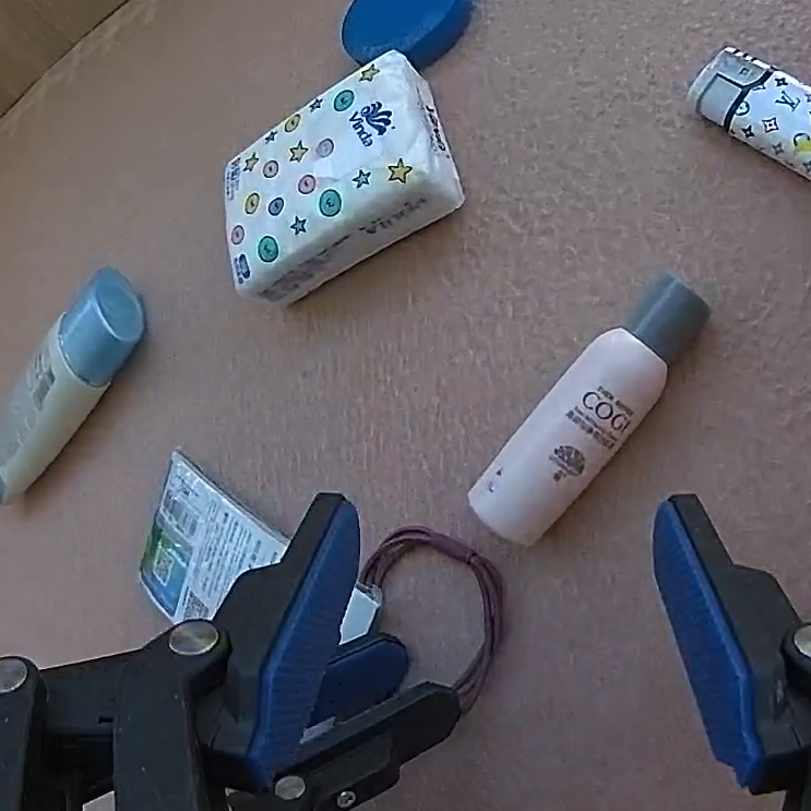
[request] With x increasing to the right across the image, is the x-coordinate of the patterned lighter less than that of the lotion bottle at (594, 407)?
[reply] no
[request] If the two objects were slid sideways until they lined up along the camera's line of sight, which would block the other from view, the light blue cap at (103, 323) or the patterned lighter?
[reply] the patterned lighter
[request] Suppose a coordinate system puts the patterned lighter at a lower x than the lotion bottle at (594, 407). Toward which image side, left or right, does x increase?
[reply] left
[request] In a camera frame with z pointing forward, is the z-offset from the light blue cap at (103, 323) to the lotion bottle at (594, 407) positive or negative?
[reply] negative
